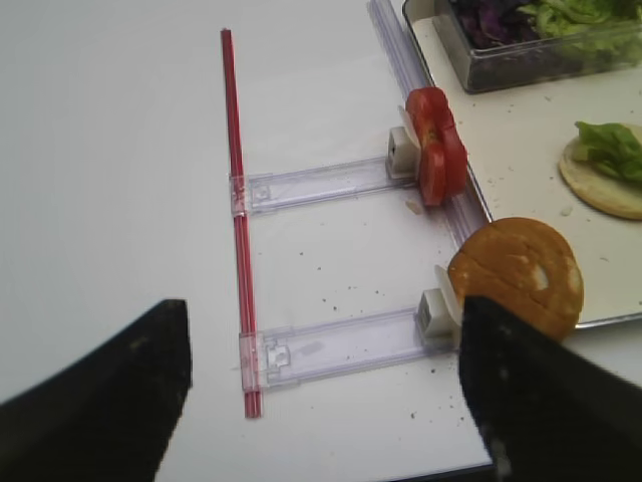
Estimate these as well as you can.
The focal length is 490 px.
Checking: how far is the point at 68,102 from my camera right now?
About 46.1 cm.
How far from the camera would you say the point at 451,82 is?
About 45.3 cm.
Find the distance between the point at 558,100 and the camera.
About 42.9 cm.
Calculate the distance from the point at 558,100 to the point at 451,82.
About 9.1 cm.
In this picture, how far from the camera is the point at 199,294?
About 35.0 cm.
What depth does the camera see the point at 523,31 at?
About 44.5 cm.
